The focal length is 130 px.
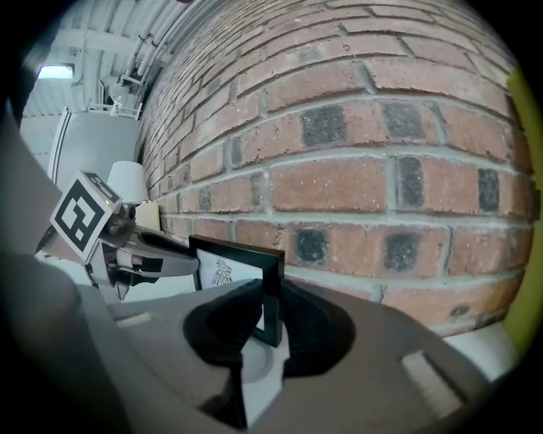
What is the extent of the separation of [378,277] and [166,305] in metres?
0.16

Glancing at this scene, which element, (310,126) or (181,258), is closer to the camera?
(310,126)

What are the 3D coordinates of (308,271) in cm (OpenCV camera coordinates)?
(3.6, 5.7, 12.3)

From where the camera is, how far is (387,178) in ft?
0.27

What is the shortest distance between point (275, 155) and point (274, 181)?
0.03 m

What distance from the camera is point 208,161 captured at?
0.619 ft

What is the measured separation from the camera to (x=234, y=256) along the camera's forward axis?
122 mm

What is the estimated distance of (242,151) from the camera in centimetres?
15.1

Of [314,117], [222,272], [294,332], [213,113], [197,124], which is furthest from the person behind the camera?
[197,124]

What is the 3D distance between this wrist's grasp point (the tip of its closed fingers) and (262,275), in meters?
0.003

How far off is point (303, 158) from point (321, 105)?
5.9cm

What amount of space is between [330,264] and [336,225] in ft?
0.12

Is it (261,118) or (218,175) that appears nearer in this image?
(261,118)

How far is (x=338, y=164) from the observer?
0.10 m

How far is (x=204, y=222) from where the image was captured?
0.682 ft

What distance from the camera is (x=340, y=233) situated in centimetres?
10.5

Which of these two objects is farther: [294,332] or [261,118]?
[261,118]

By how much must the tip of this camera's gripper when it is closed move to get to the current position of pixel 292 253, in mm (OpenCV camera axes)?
(27, -14, 24)

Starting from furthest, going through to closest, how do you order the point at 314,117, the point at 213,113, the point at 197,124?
the point at 197,124 → the point at 213,113 → the point at 314,117

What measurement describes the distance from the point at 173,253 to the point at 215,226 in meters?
0.07

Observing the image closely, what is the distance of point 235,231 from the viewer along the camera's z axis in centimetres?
17.0

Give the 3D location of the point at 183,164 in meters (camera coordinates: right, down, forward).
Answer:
(-0.197, -0.116, 0.238)

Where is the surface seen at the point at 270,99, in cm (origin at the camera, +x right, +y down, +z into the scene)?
(-0.4, -14.2, 12.3)

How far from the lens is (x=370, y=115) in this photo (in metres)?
0.08

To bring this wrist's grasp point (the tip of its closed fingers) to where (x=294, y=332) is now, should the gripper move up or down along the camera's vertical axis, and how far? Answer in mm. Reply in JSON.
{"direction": "down", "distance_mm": 38}

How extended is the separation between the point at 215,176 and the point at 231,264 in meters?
0.13

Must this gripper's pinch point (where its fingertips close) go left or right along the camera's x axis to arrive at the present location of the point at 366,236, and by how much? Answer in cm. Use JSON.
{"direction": "right", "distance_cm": 8.6}
